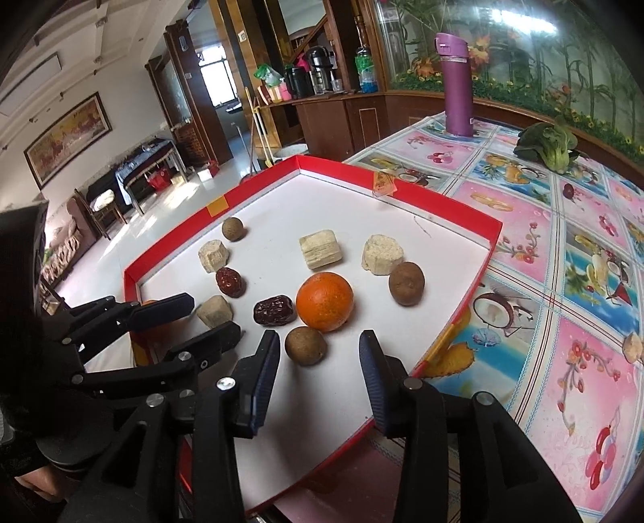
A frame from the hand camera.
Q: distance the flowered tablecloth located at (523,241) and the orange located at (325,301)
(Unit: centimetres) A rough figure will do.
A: Looks like 20 cm.
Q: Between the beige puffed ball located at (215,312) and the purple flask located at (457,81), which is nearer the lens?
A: Pretty sure it's the beige puffed ball.
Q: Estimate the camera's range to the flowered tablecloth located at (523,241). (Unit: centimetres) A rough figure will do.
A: 18 cm or so.
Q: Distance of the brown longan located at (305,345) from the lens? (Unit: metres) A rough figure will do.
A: Its depth is about 0.12 m.
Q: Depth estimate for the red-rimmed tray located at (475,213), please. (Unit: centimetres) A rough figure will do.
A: 17 cm, roughly.
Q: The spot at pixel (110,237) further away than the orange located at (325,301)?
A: Yes
